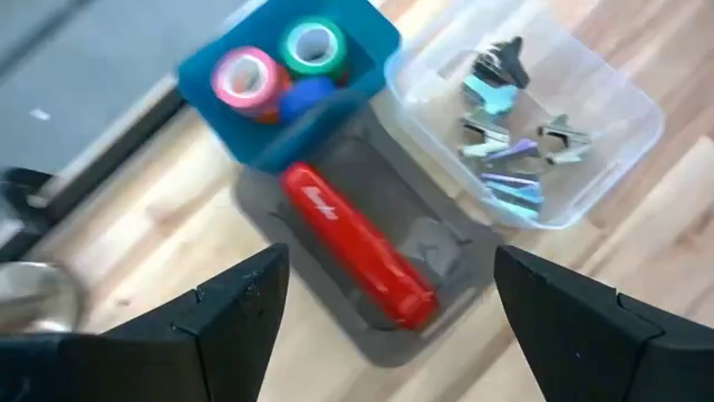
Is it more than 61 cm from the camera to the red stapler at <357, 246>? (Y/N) N
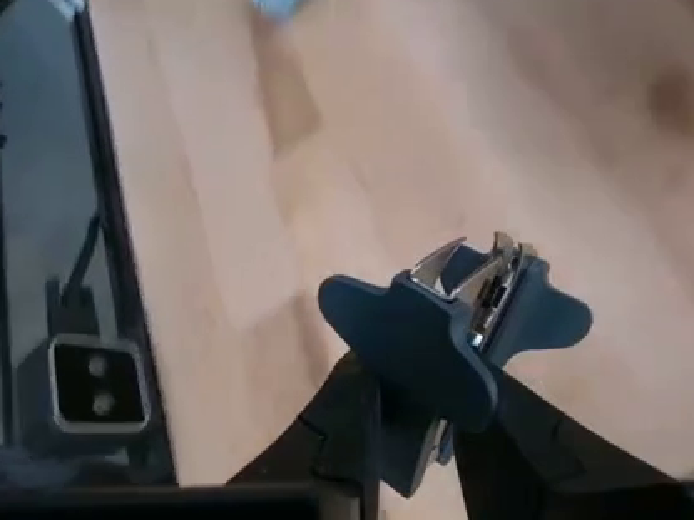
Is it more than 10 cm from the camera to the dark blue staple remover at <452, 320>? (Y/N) N
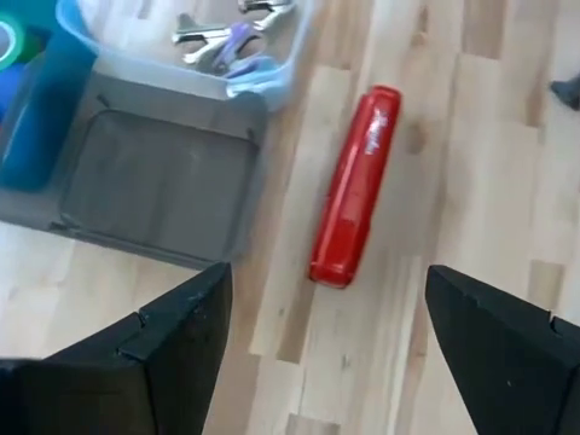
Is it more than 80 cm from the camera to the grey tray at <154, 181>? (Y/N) N
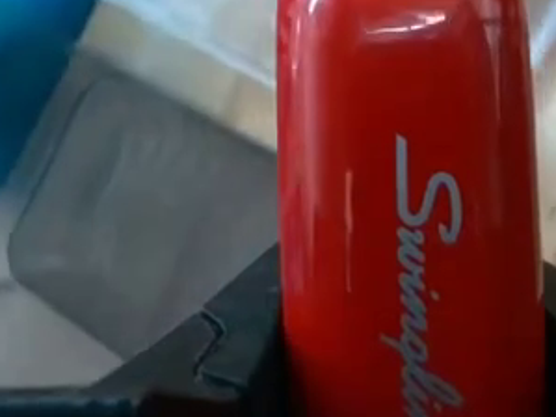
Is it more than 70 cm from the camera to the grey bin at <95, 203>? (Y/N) N
